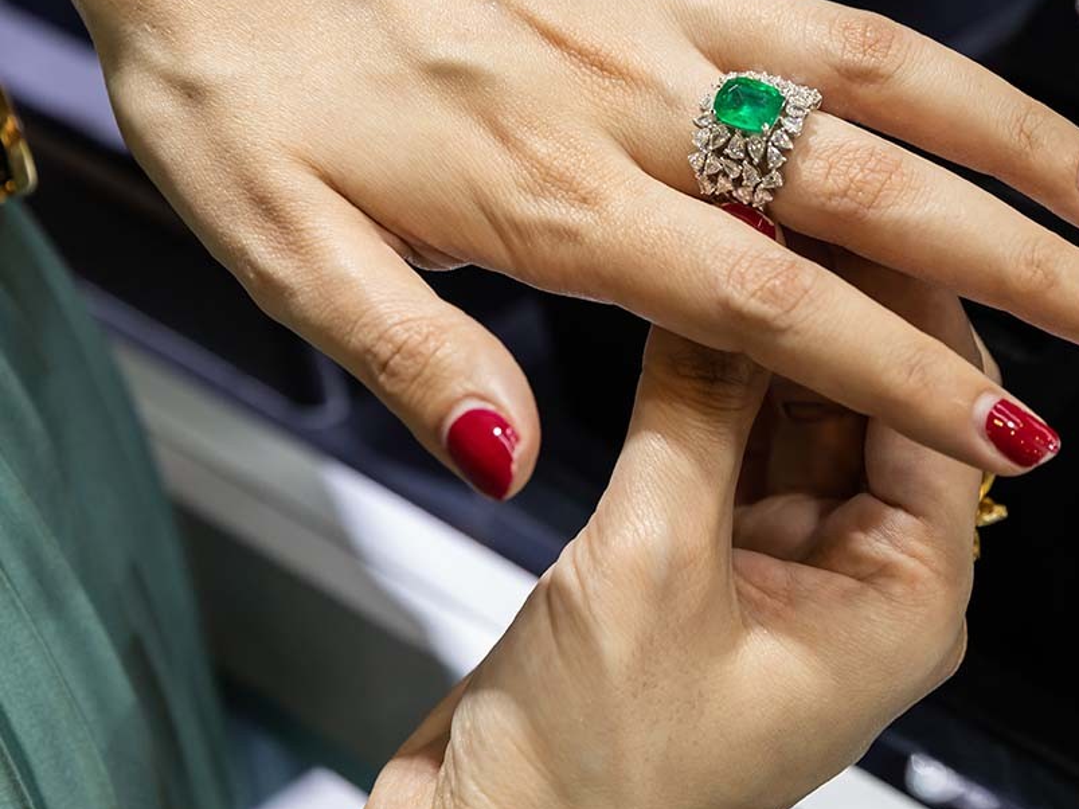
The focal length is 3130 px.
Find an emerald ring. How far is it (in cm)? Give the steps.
Position in the image: (749, 135)
Edges: (715, 198), (780, 78)
Span in the image = √((780 - 715)² + (198 - 78)²) = 136 px
True span ≈ 2.0 cm
Depth = focal length · true span / span in the image = 3130 · 2.0 / 136 = 46.0 cm
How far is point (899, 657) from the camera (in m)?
0.441
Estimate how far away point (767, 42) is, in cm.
47.5
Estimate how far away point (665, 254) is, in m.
0.446
